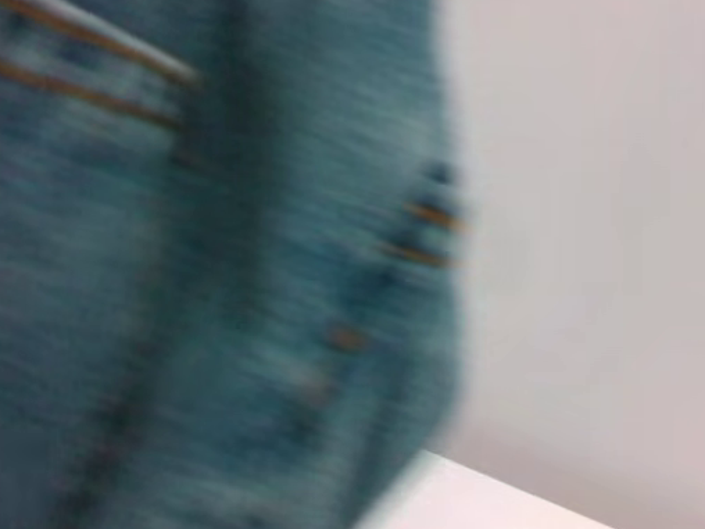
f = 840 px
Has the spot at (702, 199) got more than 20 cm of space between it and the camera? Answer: yes
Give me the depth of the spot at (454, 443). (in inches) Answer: 16.2 in from the camera.
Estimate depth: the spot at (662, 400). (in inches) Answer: The spot at (662, 400) sits about 13.5 in away.
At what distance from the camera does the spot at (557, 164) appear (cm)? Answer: 34.5 cm.
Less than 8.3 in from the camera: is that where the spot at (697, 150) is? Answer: no
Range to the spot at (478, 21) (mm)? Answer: Close to 350 mm.
